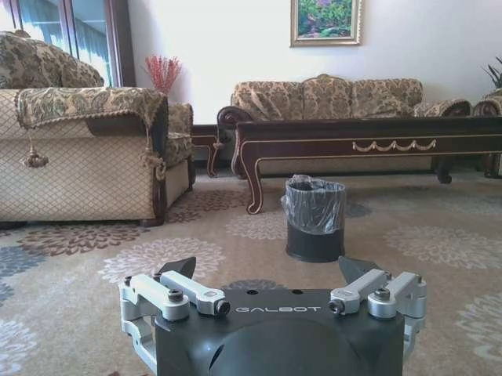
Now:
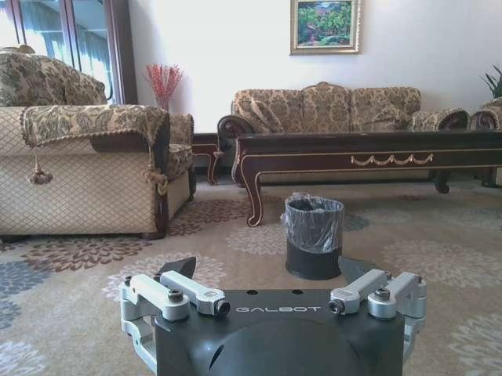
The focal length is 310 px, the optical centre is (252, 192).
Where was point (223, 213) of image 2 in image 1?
[223, 202]
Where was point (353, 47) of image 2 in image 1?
[354, 39]
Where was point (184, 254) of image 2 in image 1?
[182, 239]
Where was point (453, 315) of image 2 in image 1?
[459, 294]
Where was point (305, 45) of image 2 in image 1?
[305, 36]
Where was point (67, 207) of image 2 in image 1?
[63, 192]
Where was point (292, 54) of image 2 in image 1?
[292, 46]
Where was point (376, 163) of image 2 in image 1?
[378, 149]
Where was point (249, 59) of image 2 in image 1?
[248, 51]
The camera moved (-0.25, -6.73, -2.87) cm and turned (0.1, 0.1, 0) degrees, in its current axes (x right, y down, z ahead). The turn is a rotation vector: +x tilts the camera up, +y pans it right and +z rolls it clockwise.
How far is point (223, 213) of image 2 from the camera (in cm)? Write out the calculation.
Match in image 1: (223, 202)
Lens distortion: small
Corrected for the turn = (223, 202) rotated by (-0.1, -0.1, 0) degrees = (222, 203)
Shift in y = 203 - 213 = -10 px
Pixels from centre = 203 - 192 = 11 px
Depth = (focal length · move down - pixels from centre · move ahead) / shift = (310 · (-6.73) - 11 · (-2.87)) / (-10) = (-2086.3 - (-31.57)) / (-10) = -2054.73 / (-10) = 205.5 cm
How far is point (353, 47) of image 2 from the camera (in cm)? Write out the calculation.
Match in image 1: (354, 39)
Lens distortion: small
Corrected for the turn = (354, 39) rotated by (-0.1, -0.1, 0) degrees = (353, 40)
Shift in y = 40 - 47 = -7 px, too small to triangulate
Estimated depth ≈ 346.4 cm
